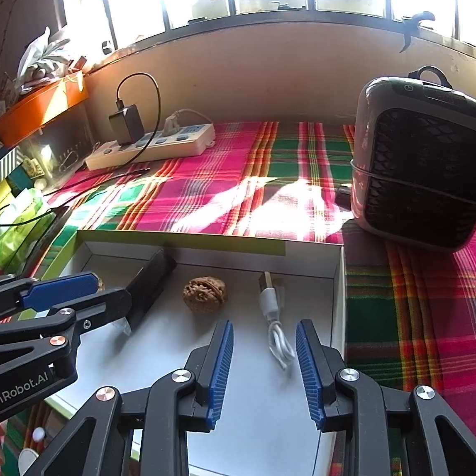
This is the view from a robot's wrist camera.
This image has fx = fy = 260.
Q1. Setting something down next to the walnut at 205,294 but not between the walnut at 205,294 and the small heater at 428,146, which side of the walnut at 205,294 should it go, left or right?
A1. Left

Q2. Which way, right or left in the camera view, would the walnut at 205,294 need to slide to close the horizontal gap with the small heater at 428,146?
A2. Right

